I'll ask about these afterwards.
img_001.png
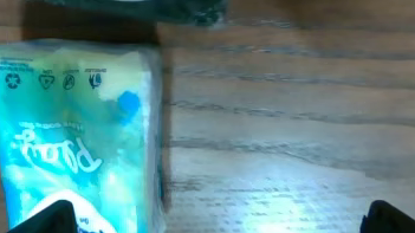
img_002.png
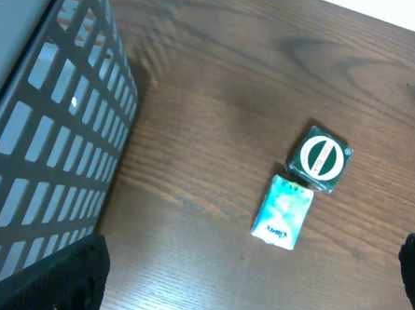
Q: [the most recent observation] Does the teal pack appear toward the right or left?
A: Right
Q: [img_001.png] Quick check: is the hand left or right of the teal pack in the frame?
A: Right
